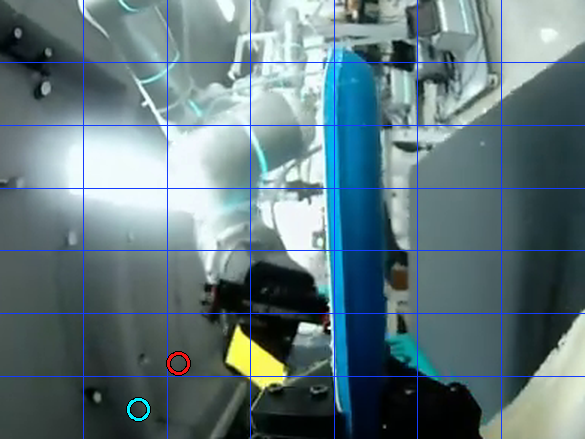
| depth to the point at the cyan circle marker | 2.987 metres |
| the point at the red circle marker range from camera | 4.040 metres |
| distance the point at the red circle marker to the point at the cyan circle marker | 1.100 metres |
